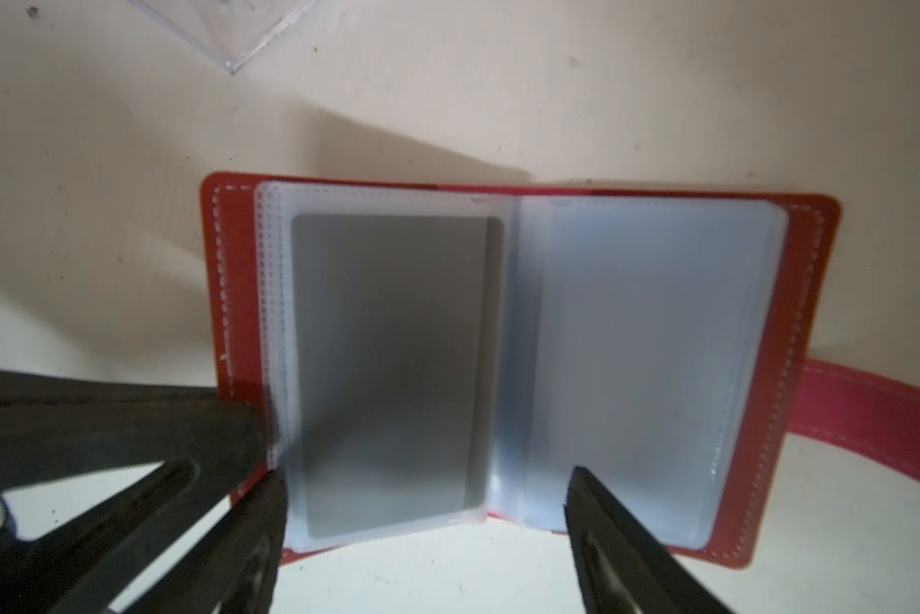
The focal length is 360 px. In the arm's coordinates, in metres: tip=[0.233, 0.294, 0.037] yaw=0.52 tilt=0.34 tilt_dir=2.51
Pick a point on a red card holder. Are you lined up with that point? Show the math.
Red card holder: pixel (806, 286)
Spot straight below the gripper: (428, 464)
Error right in the picture: about 0.099 m
Error up in the picture: about 0.052 m
Picture right, in the arm's axes = (cos(yaw), sin(yaw)) = (cos(0.52), sin(0.52)) = (0.868, 0.497)
Picture up, in the arm's axes = (-sin(yaw), cos(yaw)) = (-0.497, 0.868)
Move = error right * picture right + error up * picture up = 0.099 * (0.868, 0.497) + 0.052 * (-0.497, 0.868) = (0.060, 0.094) m
Goal = tip + move = (0.233, 0.294) + (0.060, 0.094) = (0.293, 0.388) m
Distance to move = sqrt(0.060^2 + 0.094^2) = 0.112 m
Lined up (within 0.02 m)? 0.112 >= 0.02, so no
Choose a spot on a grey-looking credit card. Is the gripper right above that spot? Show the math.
Grey-looking credit card: pixel (388, 363)
Spot straight below the gripper: (428, 464)
Error right in the picture: about -0.011 m
Error up in the picture: about 0.032 m
Picture right, in the arm's axes = (cos(yaw), sin(yaw)) = (cos(0.52), sin(0.52)) = (0.868, 0.497)
Picture up, in the arm's axes = (-sin(yaw), cos(yaw)) = (-0.497, 0.868)
Move = error right * picture right + error up * picture up = -0.011 * (0.868, 0.497) + 0.032 * (-0.497, 0.868) = (-0.025, 0.022) m
Goal = tip + move = (0.233, 0.294) + (-0.025, 0.022) = (0.208, 0.316) m
Distance to move = sqrt((-0.025)^2 + 0.022^2) = 0.033 m
Lined up (within 0.02 m)? 0.033 >= 0.02, so no
